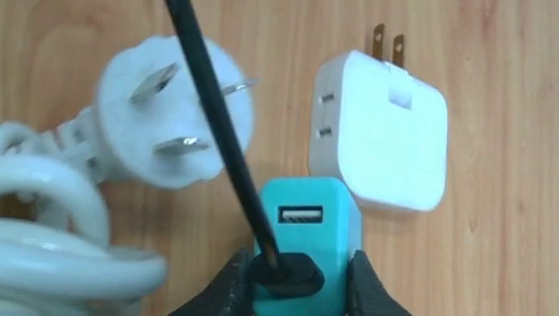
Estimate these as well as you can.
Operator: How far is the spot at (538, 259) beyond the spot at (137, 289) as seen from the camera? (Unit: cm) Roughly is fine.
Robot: 20
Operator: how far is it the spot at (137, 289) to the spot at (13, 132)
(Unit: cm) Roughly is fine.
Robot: 5
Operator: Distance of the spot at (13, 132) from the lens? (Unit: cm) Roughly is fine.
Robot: 12
